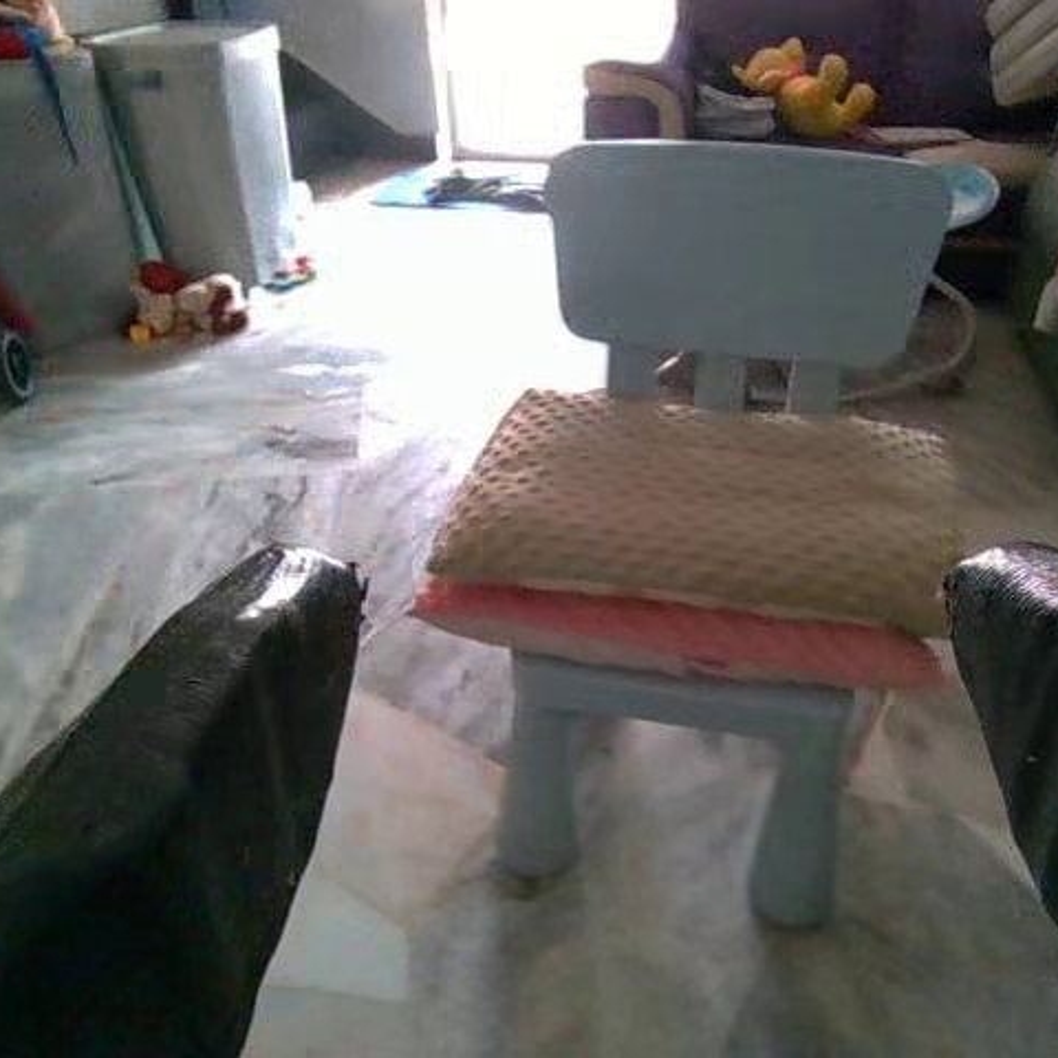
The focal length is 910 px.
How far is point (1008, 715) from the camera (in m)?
0.09
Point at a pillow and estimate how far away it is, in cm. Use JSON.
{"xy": [699, 503], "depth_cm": 75.8}
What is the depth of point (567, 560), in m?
0.73
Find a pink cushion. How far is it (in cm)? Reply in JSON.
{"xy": [686, 633], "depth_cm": 71.8}
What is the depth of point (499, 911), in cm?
90.8
